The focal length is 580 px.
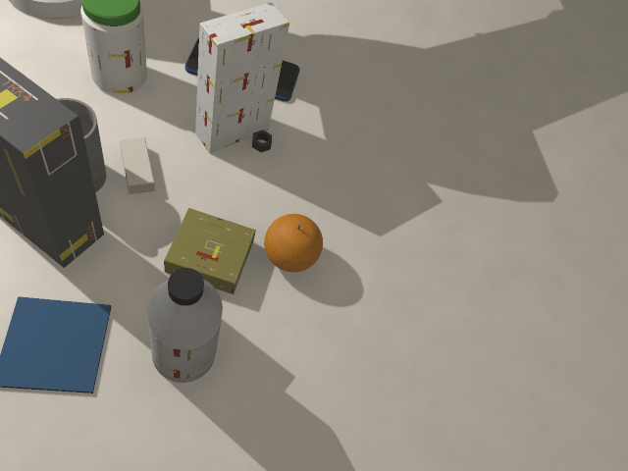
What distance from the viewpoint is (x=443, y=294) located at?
2.430 feet

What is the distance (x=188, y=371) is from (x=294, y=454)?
14.1 cm

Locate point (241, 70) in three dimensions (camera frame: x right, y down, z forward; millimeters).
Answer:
(-85, -194, 682)

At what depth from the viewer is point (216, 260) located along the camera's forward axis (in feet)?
2.19

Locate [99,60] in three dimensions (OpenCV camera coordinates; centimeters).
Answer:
(-27.6, -22.6, 74.8)

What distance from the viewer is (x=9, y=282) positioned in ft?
2.09

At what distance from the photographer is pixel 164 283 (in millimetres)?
537

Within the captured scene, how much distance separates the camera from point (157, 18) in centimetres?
89.3

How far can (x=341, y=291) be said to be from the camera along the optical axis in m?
0.71

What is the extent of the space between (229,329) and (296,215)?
0.503 feet

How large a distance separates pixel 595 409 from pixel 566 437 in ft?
0.19

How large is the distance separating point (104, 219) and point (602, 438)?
0.65 m

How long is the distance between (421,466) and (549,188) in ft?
1.54

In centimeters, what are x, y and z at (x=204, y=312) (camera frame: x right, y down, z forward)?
(-9.7, 6.8, 51.6)

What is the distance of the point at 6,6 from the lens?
0.84 m

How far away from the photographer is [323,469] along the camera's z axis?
603mm

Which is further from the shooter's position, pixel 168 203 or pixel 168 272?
pixel 168 203

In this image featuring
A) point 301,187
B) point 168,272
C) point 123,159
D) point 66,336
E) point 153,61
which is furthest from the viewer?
point 153,61

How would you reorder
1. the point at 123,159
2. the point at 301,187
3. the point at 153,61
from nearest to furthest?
the point at 123,159 → the point at 301,187 → the point at 153,61

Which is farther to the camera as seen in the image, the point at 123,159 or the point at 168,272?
the point at 123,159

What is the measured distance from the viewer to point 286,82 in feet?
2.84

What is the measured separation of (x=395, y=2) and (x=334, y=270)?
56.4cm

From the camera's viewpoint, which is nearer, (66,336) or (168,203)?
(66,336)
